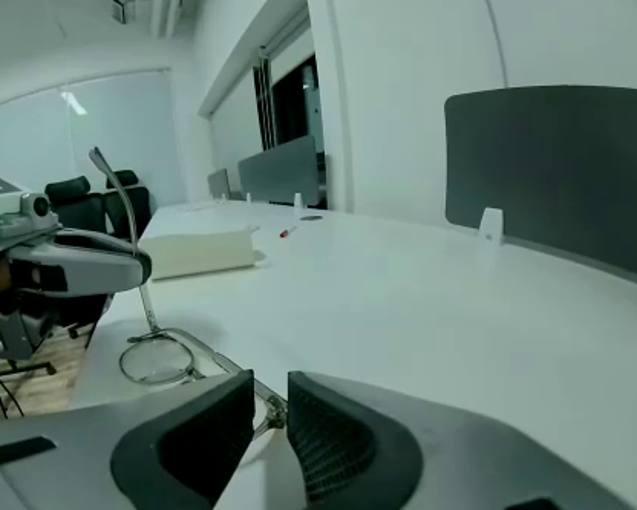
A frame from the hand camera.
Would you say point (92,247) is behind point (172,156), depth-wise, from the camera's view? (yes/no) no
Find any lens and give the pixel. (160,359)
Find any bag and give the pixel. no bag in view
